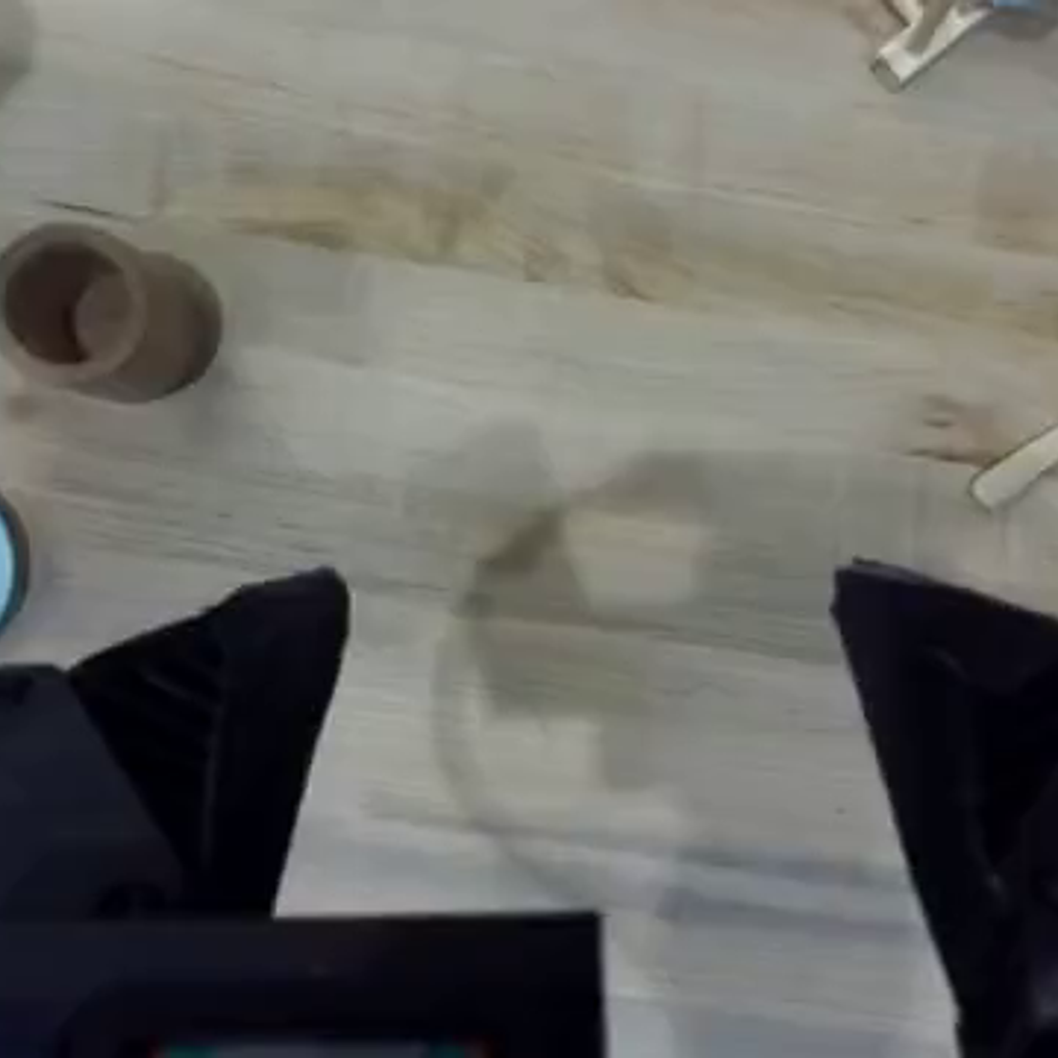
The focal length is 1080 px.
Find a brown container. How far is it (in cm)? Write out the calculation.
Location: (95, 307)
Edge pixels: (82, 392), (120, 241)
Size in pixels = √((120 - 82)² + (392 - 241)²) = 156 px
True size ≈ 5.5 cm
Depth = focal length × true size / size in pixels = 1080 × 5.5 / 156 = 38.1 cm
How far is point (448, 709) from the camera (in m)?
0.438
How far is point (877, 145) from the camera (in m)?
0.446
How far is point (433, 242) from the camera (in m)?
0.440
